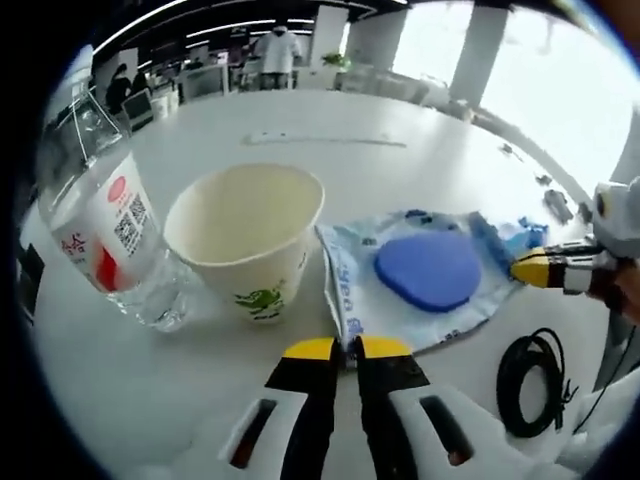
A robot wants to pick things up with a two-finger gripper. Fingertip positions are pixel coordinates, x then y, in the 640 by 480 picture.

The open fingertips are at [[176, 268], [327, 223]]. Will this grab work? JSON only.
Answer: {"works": true}

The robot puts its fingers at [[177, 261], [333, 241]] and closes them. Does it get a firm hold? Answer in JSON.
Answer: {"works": true}

